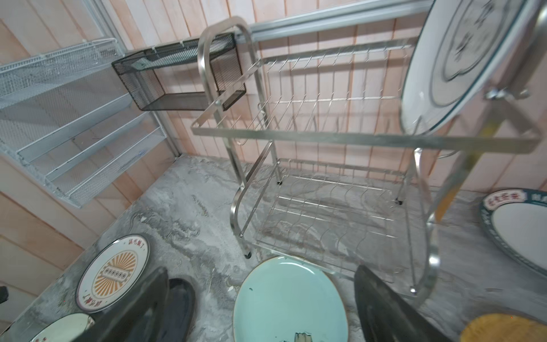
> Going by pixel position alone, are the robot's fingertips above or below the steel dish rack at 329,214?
Below
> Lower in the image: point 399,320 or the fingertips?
Point 399,320
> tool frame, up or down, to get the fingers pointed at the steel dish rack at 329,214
Down
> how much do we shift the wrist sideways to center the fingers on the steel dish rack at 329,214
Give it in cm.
Right by 17.0 centimetres
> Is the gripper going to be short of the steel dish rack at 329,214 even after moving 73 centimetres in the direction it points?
No
